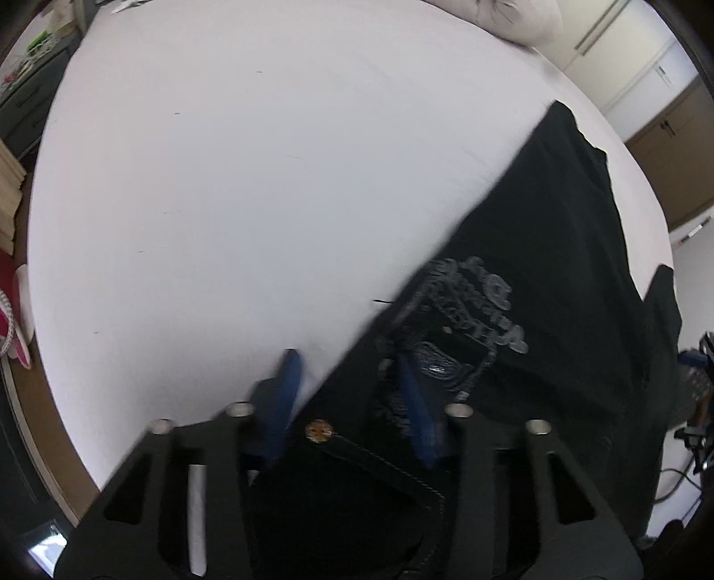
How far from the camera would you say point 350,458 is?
0.092 m

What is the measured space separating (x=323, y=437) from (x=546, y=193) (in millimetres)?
187

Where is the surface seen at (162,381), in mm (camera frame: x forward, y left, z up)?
(96, 82, -40)

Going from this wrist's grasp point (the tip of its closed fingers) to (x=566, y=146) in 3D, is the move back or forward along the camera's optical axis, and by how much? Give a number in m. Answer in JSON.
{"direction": "forward", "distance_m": 0.032}

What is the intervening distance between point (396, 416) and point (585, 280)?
14.3cm

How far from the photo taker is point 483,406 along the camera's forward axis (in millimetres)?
106

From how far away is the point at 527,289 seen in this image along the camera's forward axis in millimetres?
119

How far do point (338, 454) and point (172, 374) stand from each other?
0.077m

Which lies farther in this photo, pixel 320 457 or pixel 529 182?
pixel 529 182

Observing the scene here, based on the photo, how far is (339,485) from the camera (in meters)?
0.090

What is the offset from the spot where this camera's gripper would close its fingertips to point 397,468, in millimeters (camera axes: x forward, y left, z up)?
(-40, -19, -36)

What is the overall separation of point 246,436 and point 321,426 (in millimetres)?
38

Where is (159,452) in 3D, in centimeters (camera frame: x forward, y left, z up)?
(5.2, 5.2, -4.5)

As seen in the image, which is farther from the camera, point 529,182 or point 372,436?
point 529,182

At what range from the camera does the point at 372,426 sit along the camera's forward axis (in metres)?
0.097

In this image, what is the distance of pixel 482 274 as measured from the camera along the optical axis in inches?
4.67

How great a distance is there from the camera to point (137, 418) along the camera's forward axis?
3.53 inches

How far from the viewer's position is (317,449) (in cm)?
9.3

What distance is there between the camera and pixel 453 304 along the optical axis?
4.55 inches

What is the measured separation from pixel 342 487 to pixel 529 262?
0.454 ft

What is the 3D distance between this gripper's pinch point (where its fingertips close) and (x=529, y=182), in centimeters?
15.4

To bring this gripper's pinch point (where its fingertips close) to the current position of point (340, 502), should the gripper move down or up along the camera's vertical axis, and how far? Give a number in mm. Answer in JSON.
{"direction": "down", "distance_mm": 52}

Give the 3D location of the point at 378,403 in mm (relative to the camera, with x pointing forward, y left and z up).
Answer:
(99, -11, -44)

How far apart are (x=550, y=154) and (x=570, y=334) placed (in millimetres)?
138
